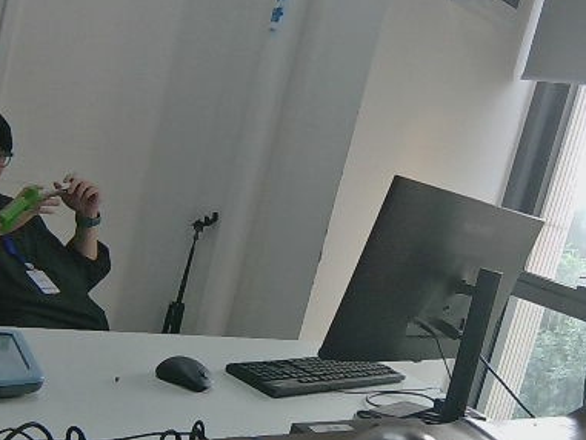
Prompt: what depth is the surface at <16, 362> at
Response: 1.13 m

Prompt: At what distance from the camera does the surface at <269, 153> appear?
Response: 2.84 m

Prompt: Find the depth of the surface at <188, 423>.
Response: 1.12 m

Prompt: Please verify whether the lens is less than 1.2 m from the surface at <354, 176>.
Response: no

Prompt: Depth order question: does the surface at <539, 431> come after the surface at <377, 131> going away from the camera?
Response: no

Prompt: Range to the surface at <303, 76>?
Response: 2.76 m

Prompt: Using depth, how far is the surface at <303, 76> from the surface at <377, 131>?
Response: 0.37 m

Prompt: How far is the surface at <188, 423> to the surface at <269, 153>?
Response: 1.81 m

